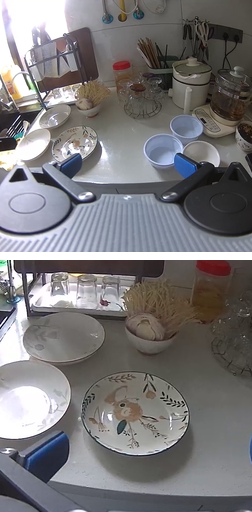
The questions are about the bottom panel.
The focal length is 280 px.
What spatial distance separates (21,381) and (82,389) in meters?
0.125

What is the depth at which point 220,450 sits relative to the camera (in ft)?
1.524

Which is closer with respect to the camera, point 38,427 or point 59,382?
point 38,427

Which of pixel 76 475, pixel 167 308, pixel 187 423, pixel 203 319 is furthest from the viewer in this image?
pixel 203 319

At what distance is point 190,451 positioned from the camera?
1.520 ft

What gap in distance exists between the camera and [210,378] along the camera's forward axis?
23.30 inches

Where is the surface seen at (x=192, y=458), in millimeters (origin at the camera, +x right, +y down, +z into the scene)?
(109, 122, 453)

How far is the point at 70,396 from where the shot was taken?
48.1 cm

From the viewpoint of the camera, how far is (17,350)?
2.012 ft

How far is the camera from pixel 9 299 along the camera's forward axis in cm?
75.9

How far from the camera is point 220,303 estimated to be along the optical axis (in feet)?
2.344

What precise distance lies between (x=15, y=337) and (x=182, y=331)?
420 mm

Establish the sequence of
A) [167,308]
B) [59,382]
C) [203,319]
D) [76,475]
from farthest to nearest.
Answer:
1. [203,319]
2. [167,308]
3. [59,382]
4. [76,475]

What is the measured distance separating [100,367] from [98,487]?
26.7 cm

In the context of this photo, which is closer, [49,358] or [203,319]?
[49,358]

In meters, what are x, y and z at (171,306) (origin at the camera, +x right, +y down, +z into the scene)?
(0.097, -0.173, 0.594)

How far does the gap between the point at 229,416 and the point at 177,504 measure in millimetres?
207

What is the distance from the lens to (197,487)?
416 mm

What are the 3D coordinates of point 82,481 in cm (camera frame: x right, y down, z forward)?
(-6.9, 14.6, 41.3)

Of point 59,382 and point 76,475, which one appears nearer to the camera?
point 76,475

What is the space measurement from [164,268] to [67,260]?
0.274 meters

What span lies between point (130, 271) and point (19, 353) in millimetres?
340

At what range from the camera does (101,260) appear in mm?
658
